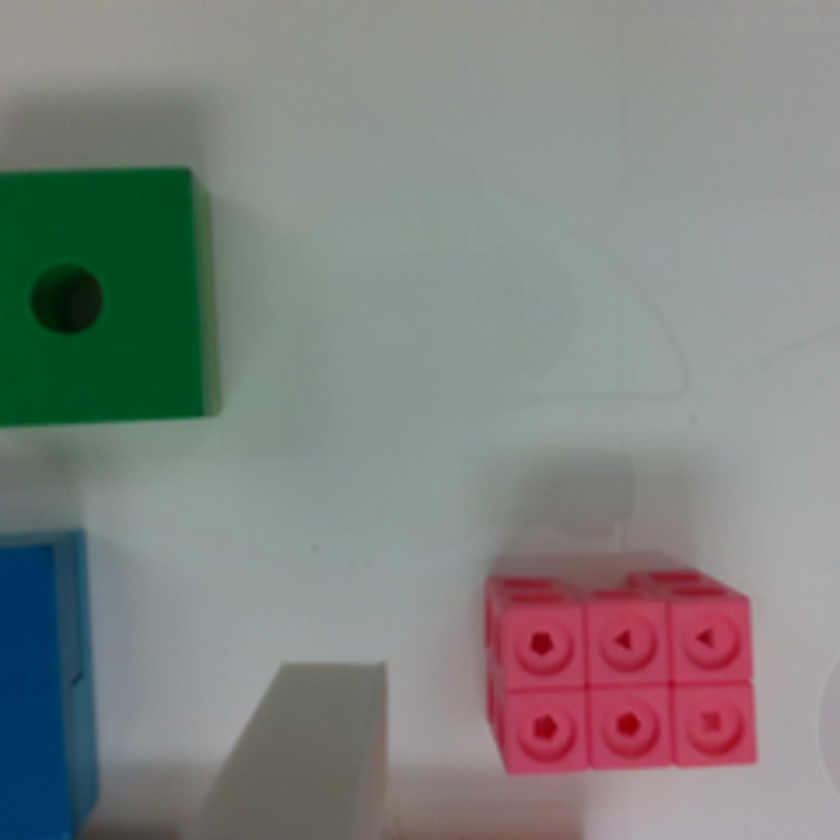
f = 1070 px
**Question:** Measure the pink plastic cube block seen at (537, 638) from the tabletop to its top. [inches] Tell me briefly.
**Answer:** Its top is 1.5 in up.

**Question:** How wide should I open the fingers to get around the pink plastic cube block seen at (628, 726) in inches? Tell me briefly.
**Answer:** Around 0.7 in across.

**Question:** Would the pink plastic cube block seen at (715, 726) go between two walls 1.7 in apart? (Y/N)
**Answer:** Y

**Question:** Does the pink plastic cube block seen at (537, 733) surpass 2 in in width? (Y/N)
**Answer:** N

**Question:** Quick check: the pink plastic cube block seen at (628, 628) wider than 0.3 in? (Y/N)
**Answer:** Y

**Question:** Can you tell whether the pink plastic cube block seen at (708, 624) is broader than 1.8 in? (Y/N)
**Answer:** N

